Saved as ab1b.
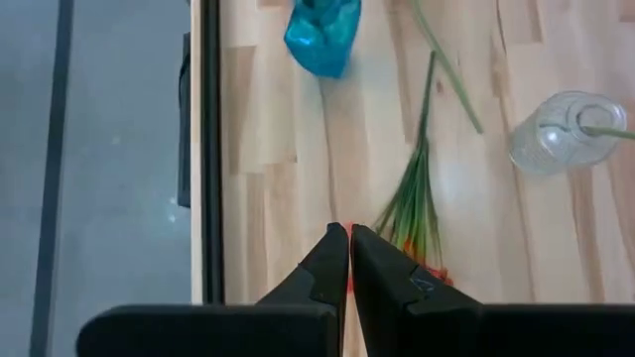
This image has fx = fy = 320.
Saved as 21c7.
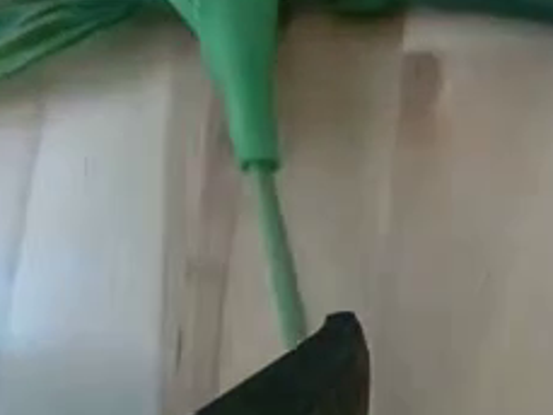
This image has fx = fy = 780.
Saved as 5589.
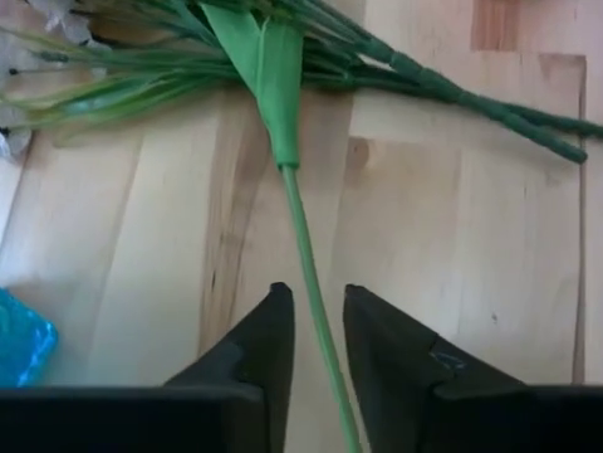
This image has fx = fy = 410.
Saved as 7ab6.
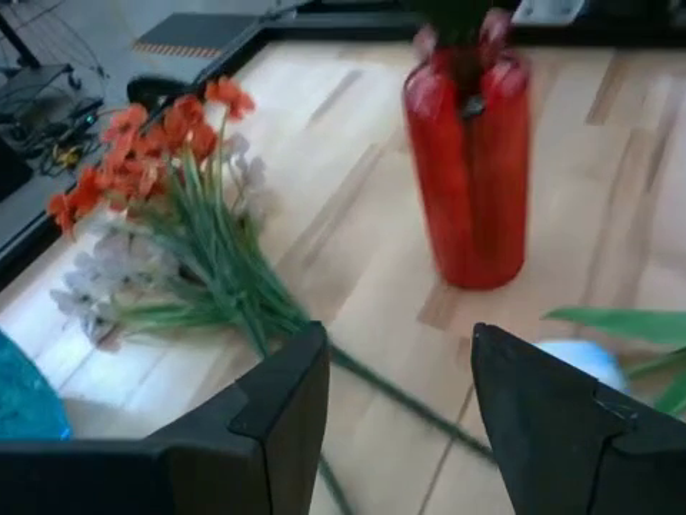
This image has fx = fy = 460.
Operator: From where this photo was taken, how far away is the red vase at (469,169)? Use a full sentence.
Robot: From where the picture was taken, the red vase at (469,169) is about 19.5 centimeters away.
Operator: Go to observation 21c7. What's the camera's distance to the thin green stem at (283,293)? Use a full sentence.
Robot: The distance between the lens and the thin green stem at (283,293) is 16.2 centimeters.
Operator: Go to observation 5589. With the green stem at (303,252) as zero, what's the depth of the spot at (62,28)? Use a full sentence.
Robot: Compared with the green stem at (303,252), the spot at (62,28) is farther from the lens by 2.6 centimeters.
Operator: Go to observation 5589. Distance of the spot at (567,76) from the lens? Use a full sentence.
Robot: From where the picture was taken, the spot at (567,76) is about 16.2 centimeters away.
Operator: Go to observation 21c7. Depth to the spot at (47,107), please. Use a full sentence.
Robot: The z-distance from the camera to the spot at (47,107) is 20.0 centimeters.
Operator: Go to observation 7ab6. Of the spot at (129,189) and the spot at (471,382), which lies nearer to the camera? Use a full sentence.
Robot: Looking at the spot at (129,189) and the spot at (471,382), the camera sits closer to the spot at (471,382).
